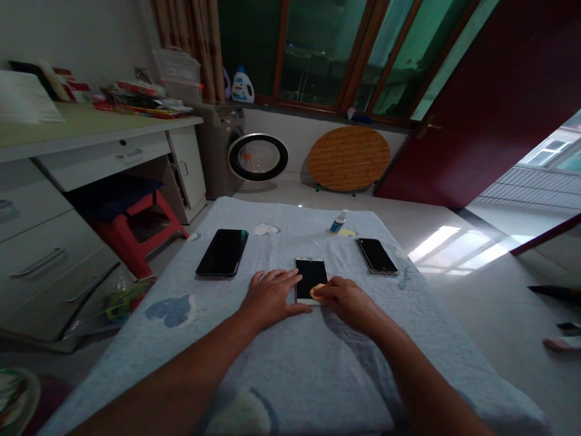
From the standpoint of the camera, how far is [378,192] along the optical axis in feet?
6.960

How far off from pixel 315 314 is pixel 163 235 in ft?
3.141

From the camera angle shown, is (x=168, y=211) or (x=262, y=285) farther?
(x=168, y=211)

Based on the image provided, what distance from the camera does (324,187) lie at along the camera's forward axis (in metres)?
2.072

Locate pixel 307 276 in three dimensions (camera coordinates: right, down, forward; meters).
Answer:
(0.043, 0.191, 0.465)

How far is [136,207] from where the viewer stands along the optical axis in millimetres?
796

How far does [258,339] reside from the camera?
0.307m

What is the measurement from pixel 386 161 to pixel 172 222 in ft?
6.469

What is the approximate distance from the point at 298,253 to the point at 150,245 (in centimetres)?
81.7

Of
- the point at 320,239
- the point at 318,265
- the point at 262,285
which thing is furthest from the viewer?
the point at 320,239

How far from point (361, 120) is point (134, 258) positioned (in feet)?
7.179

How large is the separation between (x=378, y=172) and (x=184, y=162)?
1761mm

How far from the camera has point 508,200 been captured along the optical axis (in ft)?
10.166

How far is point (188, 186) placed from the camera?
3.598 feet

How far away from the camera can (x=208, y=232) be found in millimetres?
521

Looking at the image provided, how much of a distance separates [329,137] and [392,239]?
5.281 ft

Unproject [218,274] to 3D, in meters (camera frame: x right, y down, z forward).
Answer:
(-0.137, 0.144, 0.370)

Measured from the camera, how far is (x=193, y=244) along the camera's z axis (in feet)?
1.571

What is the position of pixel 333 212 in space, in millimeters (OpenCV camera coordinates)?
(166, -28, 710)

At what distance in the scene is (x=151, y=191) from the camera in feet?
2.743

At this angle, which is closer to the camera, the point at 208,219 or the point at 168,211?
the point at 208,219

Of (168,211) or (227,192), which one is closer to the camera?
(168,211)

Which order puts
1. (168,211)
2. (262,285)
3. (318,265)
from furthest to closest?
(168,211), (318,265), (262,285)
